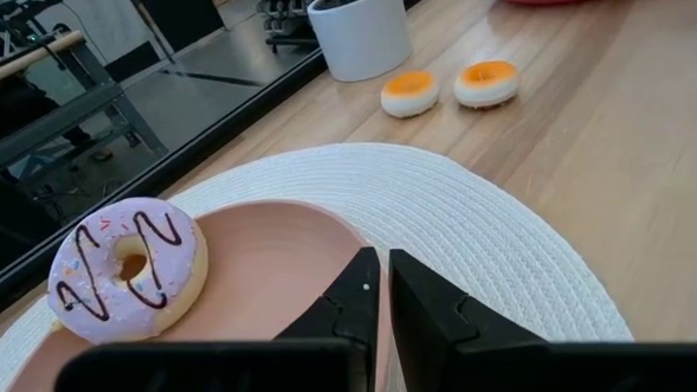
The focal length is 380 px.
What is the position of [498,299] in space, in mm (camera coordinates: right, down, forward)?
(68, 46, 171)

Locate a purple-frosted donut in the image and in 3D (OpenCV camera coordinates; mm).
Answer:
[127, 268], at (-127, 42, 218)

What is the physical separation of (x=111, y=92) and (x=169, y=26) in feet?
5.583

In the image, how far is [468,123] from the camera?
0.284 metres

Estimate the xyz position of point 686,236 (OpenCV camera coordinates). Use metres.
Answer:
(0.151, 0.018, 0.168)

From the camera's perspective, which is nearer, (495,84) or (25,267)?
(495,84)

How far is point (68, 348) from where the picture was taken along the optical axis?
207 millimetres

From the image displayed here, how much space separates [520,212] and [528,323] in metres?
0.067

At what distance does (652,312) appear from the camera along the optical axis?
14.9cm

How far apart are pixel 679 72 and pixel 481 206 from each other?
172 mm

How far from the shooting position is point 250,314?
0.673 ft

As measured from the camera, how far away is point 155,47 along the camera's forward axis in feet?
11.804

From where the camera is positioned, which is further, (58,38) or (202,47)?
(202,47)

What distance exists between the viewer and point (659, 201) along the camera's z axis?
0.608 ft

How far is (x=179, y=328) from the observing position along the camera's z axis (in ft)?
0.699

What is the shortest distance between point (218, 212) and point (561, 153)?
21.6cm

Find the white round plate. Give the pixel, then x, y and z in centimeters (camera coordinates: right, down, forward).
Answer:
(476, 223), at (7.0, 1.5, 20.8)

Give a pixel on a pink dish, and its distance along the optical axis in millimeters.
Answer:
(269,259), 230 millimeters

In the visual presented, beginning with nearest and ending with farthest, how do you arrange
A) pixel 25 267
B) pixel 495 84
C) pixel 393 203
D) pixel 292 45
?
1. pixel 393 203
2. pixel 495 84
3. pixel 25 267
4. pixel 292 45

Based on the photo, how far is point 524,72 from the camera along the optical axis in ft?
1.026
